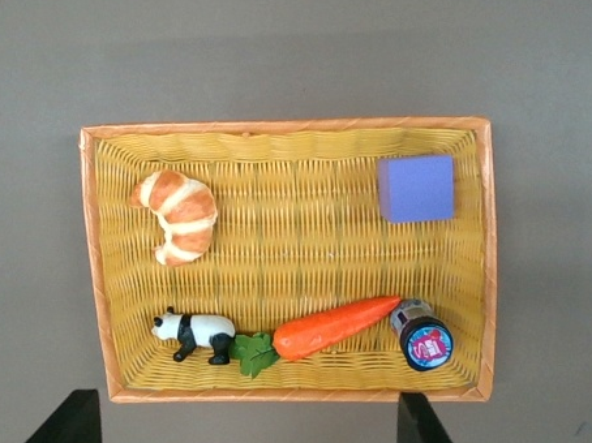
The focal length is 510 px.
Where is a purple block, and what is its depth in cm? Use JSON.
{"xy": [414, 185], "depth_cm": 48.0}
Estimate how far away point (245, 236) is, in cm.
55.4
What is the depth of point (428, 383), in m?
0.519
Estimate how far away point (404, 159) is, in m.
0.479
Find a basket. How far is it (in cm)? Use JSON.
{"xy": [304, 241], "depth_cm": 55.3}
